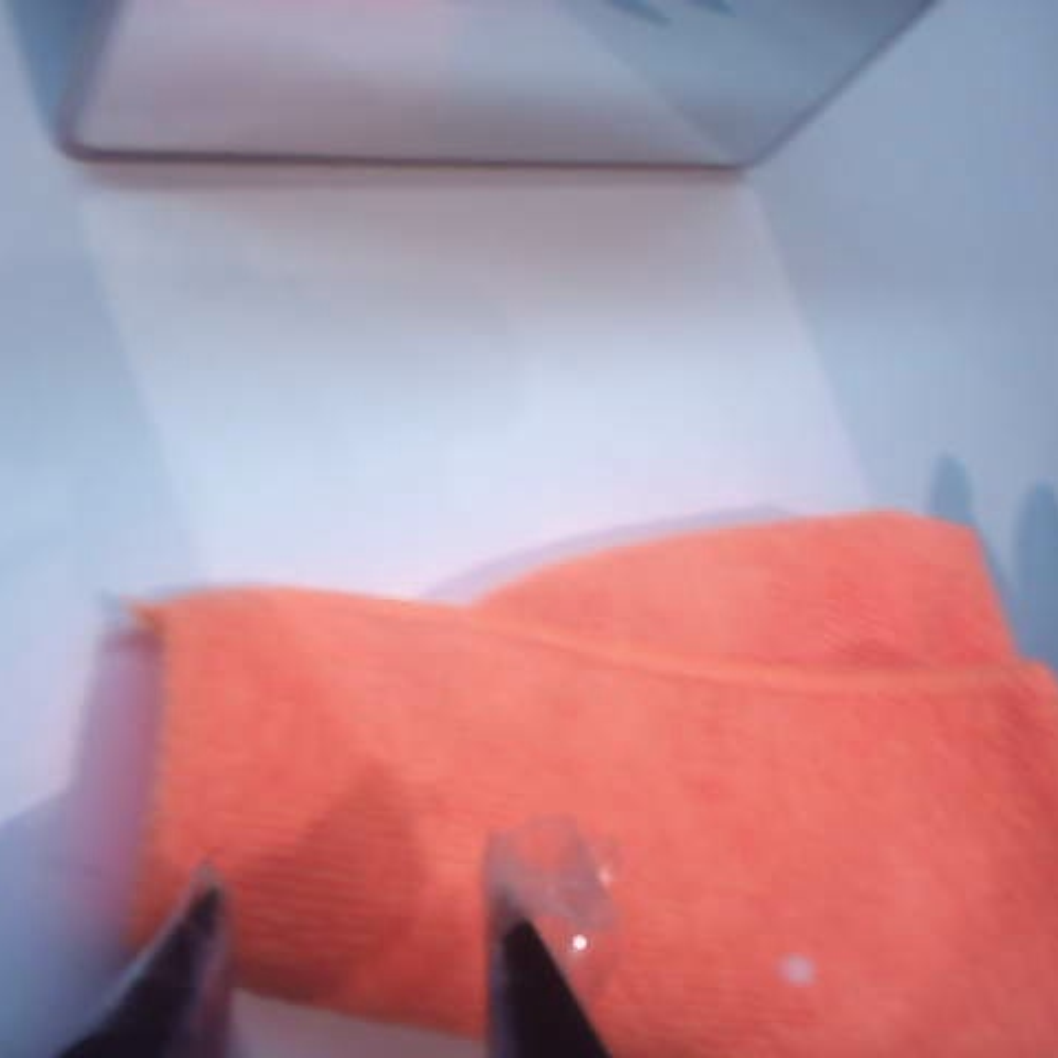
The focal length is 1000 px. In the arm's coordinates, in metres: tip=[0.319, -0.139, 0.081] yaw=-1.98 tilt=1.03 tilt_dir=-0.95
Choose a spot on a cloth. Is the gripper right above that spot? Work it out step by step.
Cloth: at (657, 748)
Where the gripper would land: (147, 909)
Offset right in the picture ≈ 0.072 m
Offset up in the picture ≈ 0.025 m
Picture right, in the arm's axes = (cos(yaw), sin(yaw)) = (cos(-1.98), sin(-1.98)) = (-0.398, -0.917)
Picture up, in the arm's axes = (-sin(yaw), cos(yaw)) = (0.917, -0.398)
Move = offset right * picture right + offset up * picture up = 0.072 * (-0.398, -0.917) + 0.025 * (0.917, -0.398) = (-0.006, -0.076) m
New position = tip + move = (0.319, -0.139) + (-0.006, -0.076) = (0.313, -0.215) m
Distance to move = sqrt((-0.006)^2 + (-0.076)^2) = 0.076 m
Lined up (within 0.02 m)? 0.076 >= 0.02, so no
